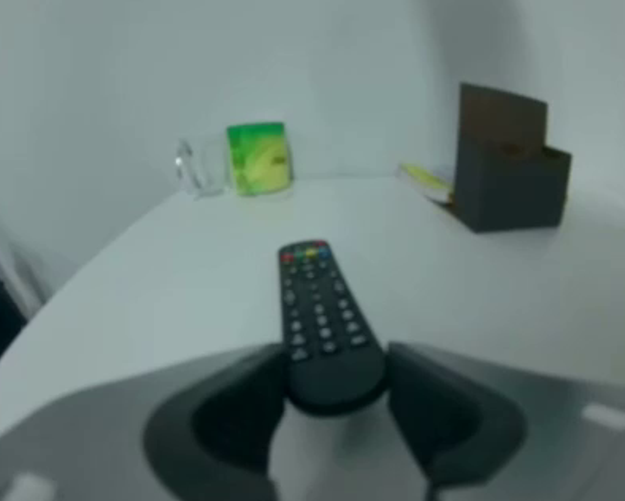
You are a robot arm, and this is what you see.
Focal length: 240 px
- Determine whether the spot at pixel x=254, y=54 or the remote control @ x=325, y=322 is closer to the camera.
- the remote control @ x=325, y=322
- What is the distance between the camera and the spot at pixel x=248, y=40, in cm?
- 30.6 cm
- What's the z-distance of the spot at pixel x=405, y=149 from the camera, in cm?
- 40.8 cm
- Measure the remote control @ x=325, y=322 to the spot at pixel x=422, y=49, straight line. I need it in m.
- 0.464 m
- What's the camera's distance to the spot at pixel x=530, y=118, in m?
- 0.215 m
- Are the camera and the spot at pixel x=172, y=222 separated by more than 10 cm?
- yep
